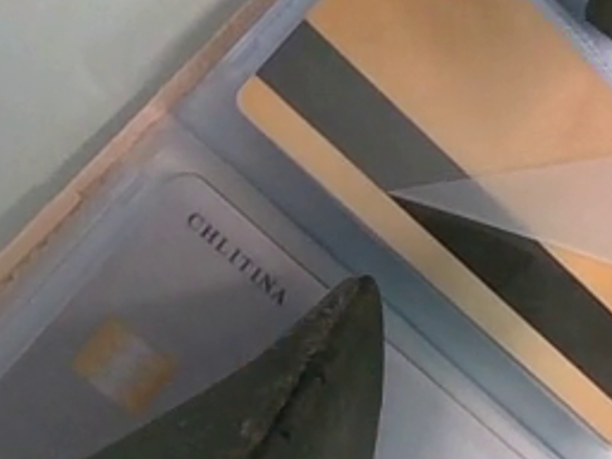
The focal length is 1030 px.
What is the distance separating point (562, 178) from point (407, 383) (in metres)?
0.044

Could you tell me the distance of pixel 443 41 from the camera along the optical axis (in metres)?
0.171

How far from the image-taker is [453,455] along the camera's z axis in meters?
0.166

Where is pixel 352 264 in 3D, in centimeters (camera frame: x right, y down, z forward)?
(0.8, 0.5, 16.0)

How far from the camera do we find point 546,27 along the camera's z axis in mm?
180

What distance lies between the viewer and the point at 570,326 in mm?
168

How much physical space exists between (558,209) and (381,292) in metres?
0.035

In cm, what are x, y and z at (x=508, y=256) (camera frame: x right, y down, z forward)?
(3.3, 0.5, 16.6)

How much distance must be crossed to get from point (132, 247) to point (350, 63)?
44 millimetres

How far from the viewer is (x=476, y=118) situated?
170 millimetres

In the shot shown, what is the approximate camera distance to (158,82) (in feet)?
0.517

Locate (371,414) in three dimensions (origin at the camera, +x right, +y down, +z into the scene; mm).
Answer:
(9, 24, 137)

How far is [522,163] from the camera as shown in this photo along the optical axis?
171mm

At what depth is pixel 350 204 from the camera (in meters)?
0.161

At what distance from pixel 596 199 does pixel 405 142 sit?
0.125ft

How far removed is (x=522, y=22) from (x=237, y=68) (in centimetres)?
5.2

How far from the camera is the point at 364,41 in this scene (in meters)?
0.166

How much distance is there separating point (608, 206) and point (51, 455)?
9.7 centimetres
